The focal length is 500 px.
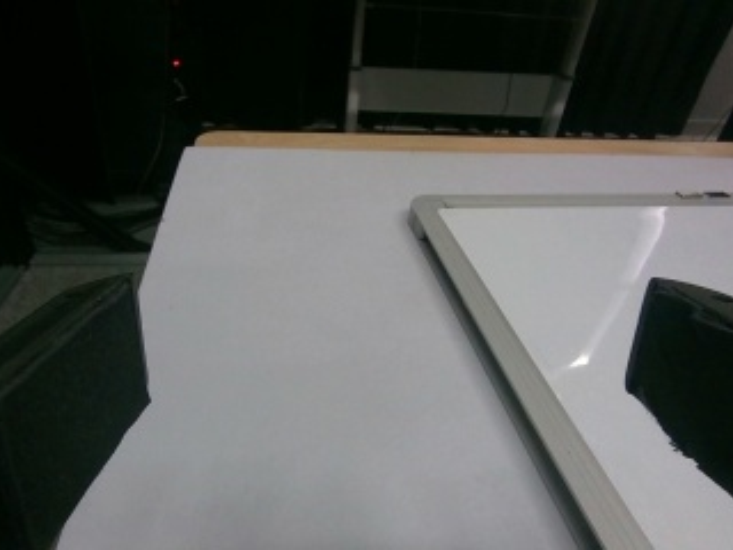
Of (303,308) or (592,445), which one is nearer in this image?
(592,445)

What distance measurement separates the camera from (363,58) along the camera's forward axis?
166.9cm

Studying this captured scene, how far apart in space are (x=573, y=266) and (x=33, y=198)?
1487 millimetres

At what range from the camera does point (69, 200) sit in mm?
1239

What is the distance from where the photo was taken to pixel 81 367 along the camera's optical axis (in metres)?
0.07

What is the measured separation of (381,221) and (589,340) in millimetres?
155

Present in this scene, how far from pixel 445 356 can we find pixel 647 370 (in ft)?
0.51

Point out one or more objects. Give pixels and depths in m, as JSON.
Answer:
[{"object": "whiteboard", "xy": [493, 299], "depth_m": 0.269}]

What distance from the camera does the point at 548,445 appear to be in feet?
0.63

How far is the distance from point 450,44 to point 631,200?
1482 millimetres

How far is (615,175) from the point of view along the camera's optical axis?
0.45 m

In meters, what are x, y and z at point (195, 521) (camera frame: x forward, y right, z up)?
(0.166, -0.058, -0.084)

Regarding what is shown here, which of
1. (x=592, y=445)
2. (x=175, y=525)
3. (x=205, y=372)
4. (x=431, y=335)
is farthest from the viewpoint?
(x=431, y=335)

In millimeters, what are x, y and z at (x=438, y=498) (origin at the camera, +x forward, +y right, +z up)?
(182, 26, -81)

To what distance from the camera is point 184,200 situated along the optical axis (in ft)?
1.14

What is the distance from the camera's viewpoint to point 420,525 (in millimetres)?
172

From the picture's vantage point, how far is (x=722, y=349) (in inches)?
2.93

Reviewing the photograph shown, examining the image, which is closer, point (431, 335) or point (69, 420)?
point (69, 420)
